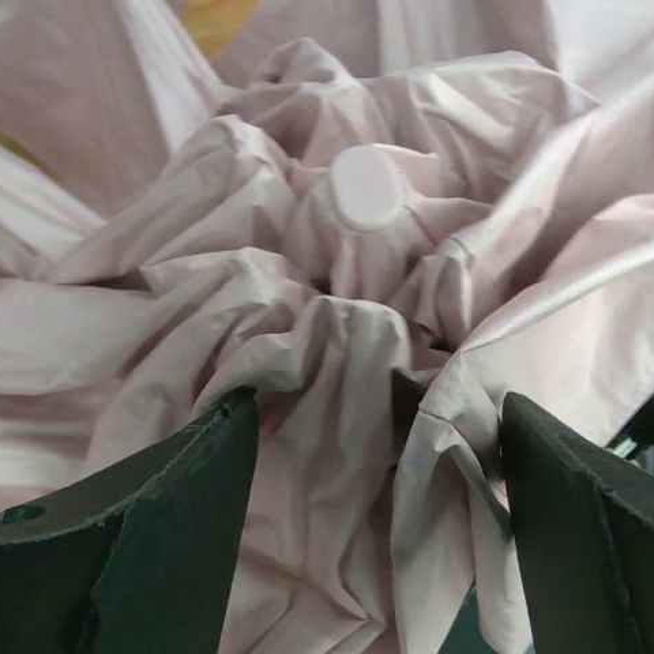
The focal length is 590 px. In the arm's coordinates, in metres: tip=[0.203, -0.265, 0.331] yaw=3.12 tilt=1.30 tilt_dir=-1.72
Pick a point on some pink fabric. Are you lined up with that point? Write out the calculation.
Pink fabric: at (447, 173)
Spot straight below the gripper: (378, 401)
Error right in the image: about 0.008 m
Error up in the image: about 0.055 m
Image right, in the arm's axes = (cos(yaw), sin(yaw)) = (cos(3.12), sin(3.12)) = (-1.000, 0.022)
Image up, in the arm's axes = (-sin(yaw), cos(yaw)) = (-0.022, -1.000)
Move = error right * image right + error up * image up = 0.008 * (-1.000, 0.022) + 0.055 * (-0.022, -1.000) = (-0.009, -0.055) m
New position = tip + move = (0.203, -0.265) + (-0.009, -0.055) = (0.194, -0.320) m
Length of the move = sqrt((-0.009)^2 + (-0.055)^2) = 0.056 m
Lined up (within 0.02 m)? 0.056 >= 0.02, so no
